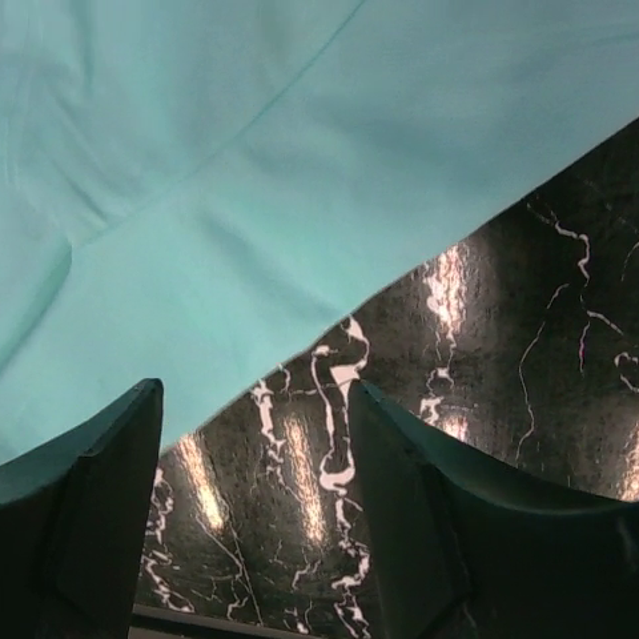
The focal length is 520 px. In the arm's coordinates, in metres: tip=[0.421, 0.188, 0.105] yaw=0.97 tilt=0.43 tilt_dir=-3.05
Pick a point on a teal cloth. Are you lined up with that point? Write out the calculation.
Teal cloth: pixel (104, 193)
Going straight down, the gripper lands at: (314, 265)
Offset right in the image ≈ -0.093 m
Offset up in the image ≈ 0.026 m
Image right, in the arm's axes = (cos(yaw), sin(yaw)) = (cos(0.97), sin(0.97)) = (0.565, 0.825)
Image up, in the arm's axes = (-sin(yaw), cos(yaw)) = (-0.825, 0.565)
Move = offset right * image right + offset up * image up = -0.093 * (0.565, 0.825) + 0.026 * (-0.825, 0.565) = (-0.074, -0.062) m
Goal = tip + move = (0.421, 0.188) + (-0.074, -0.062) = (0.347, 0.126) m
Distance to move = sqrt((-0.074)^2 + (-0.062)^2) = 0.097 m
Lined up (within 0.02 m)? 0.097 >= 0.02, so no
